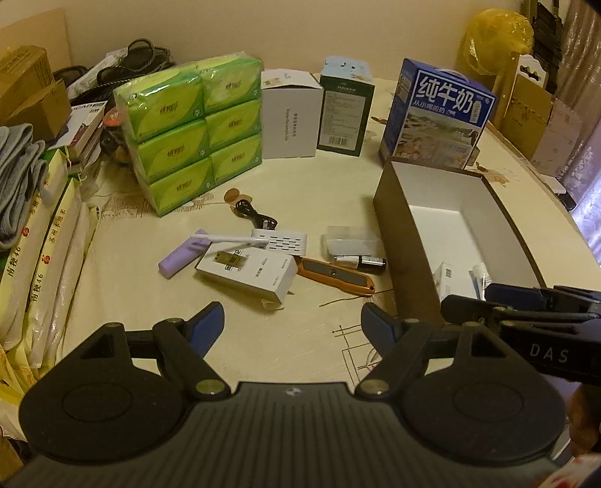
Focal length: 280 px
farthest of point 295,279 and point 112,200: point 112,200
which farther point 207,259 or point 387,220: point 387,220
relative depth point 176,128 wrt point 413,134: -15.5 cm
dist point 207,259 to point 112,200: 31.7 cm
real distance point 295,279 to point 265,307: 7.3 cm
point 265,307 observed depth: 39.5 cm
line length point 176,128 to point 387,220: 40.5 cm
